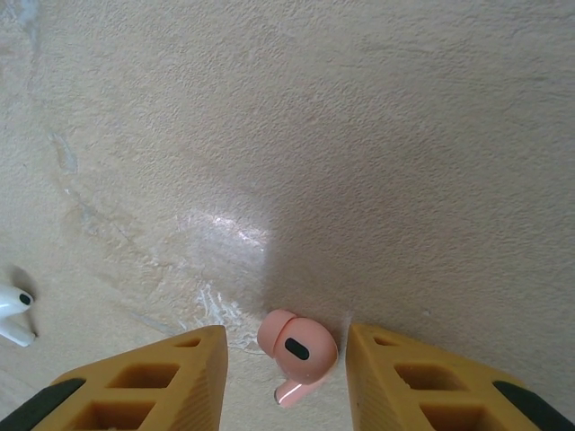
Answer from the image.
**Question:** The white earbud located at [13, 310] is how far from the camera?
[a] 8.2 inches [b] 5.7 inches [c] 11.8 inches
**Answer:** b

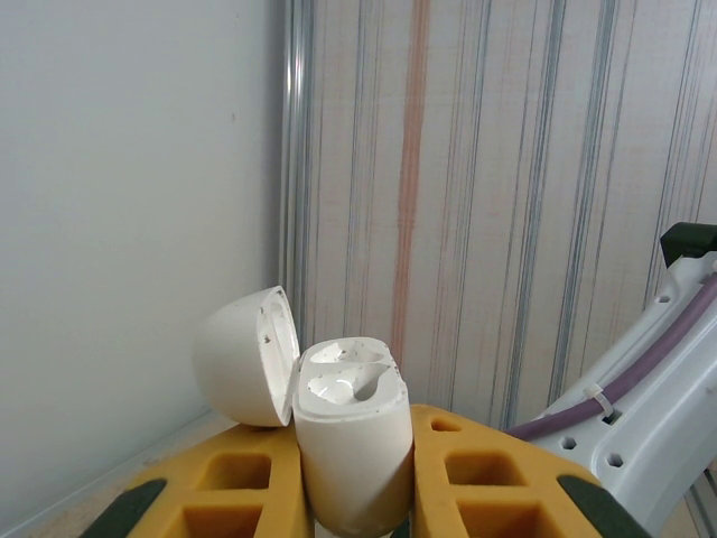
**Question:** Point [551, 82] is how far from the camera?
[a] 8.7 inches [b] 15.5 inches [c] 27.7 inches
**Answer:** c

